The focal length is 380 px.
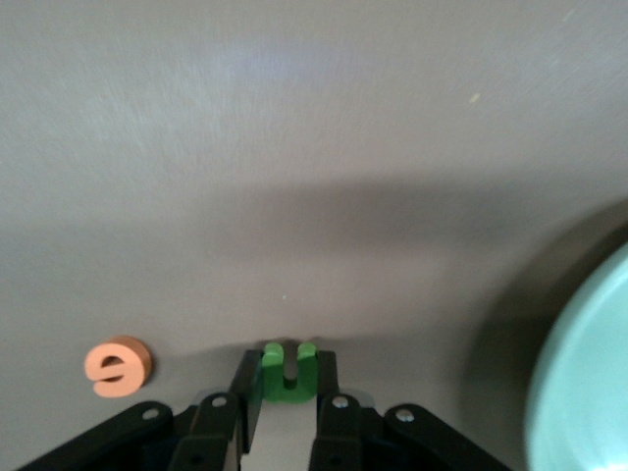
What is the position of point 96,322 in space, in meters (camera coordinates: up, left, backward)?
(-0.038, 0.097, -0.166)

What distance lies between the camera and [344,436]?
3.94 inches

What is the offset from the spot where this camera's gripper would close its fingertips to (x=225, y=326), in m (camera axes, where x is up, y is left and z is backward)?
(0.021, 0.029, -0.003)

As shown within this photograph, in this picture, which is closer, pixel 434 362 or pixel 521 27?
pixel 521 27

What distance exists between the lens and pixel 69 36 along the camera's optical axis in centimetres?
14.3

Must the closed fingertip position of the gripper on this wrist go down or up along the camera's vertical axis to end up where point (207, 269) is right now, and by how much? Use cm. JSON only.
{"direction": "up", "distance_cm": 4.6}

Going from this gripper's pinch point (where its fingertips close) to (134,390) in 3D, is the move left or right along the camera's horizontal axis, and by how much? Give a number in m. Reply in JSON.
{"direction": "left", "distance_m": 0.068}

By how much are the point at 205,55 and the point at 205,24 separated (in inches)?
0.44

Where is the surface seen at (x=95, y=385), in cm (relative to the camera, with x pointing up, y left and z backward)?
(-6.4, 9.5, -16.3)

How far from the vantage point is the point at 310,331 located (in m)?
0.17

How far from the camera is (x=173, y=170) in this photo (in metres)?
0.15

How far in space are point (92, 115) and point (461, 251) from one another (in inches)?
6.30

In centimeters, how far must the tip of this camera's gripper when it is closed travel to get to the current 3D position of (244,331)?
2.8

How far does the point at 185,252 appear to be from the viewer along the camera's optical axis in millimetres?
160

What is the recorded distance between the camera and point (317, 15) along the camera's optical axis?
0.14 m

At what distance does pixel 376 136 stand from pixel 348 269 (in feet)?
0.18

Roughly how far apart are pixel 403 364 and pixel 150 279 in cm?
11.7

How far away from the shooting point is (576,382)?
0.16m

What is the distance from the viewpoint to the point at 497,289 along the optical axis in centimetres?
16.3

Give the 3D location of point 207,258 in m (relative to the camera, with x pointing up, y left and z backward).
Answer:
(-0.009, 0.046, -0.160)

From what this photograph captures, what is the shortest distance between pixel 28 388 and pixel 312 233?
5.83 inches

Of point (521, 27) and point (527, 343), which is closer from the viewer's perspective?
point (521, 27)

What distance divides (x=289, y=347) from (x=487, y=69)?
14.0 cm

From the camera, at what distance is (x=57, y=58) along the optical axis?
14.5cm
